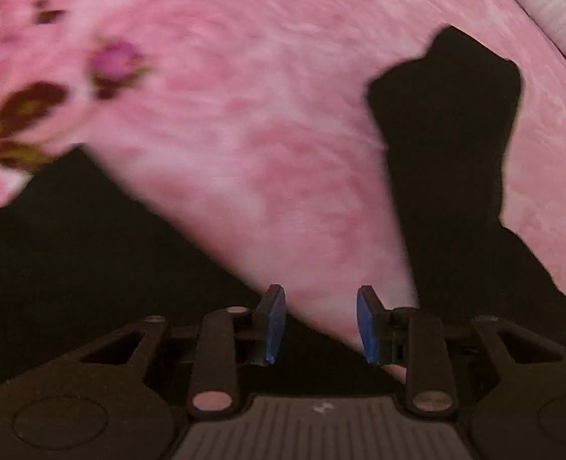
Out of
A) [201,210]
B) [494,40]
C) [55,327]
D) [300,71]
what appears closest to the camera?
[55,327]

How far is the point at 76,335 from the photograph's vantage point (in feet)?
0.484

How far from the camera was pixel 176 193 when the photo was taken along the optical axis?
189 mm

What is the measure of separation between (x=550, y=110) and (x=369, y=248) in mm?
385

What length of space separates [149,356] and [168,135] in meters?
0.145

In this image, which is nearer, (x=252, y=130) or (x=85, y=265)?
(x=85, y=265)

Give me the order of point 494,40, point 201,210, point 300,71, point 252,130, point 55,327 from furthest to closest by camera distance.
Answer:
point 494,40
point 300,71
point 252,130
point 201,210
point 55,327

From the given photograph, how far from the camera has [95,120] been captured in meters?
0.180

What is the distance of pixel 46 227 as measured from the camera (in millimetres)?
155

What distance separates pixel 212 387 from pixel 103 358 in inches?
1.31

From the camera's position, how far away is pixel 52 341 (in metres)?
0.142

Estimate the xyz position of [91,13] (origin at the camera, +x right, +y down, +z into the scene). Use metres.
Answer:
(-0.128, -0.135, 0.193)

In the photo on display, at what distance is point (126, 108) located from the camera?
0.621 feet

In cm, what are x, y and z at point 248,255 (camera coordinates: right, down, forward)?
(-1.8, 1.3, 19.6)

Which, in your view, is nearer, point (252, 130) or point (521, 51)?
point (252, 130)

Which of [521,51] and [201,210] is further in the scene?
[521,51]

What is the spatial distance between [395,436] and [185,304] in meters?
0.133

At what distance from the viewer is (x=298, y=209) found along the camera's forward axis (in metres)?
0.215

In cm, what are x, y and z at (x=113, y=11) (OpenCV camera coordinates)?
(-11.5, -13.8, 20.0)

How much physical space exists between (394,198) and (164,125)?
5.96 inches

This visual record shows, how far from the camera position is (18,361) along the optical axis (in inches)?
5.23

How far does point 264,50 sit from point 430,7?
24.6 centimetres

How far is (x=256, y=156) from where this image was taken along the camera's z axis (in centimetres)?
21.5
